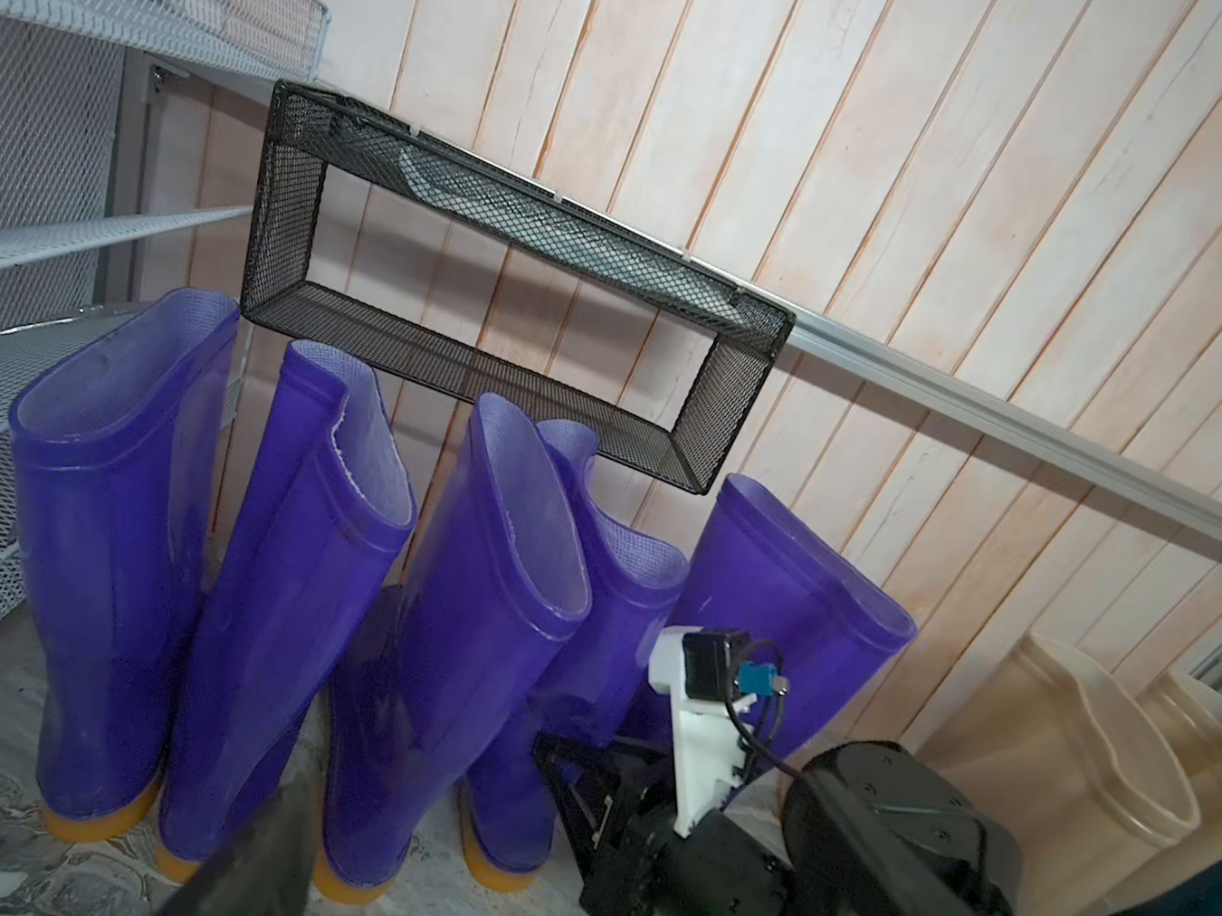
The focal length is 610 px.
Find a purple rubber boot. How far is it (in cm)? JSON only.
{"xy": [113, 424], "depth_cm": 22.9}
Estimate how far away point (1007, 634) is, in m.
0.681
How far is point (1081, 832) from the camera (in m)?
0.305
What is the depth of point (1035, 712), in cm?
37.0
